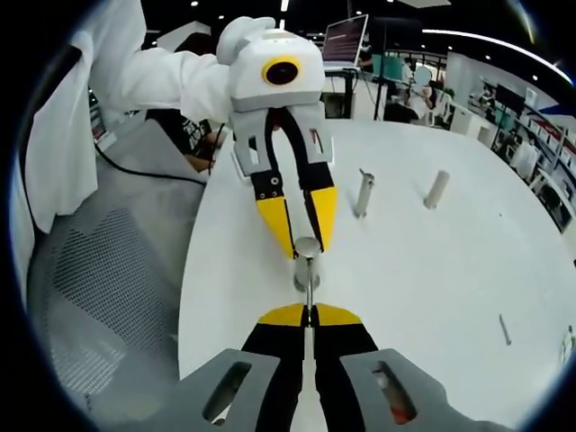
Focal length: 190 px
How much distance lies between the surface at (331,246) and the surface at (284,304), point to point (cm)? roughly 8.6 centimeters
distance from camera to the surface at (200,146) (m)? roughly 0.760 meters
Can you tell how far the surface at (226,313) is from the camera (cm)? roughly 16.3 centimeters
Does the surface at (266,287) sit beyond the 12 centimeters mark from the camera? yes
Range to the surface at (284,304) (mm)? roughly 171 millimeters
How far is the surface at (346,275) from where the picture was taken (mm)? roughly 191 millimeters
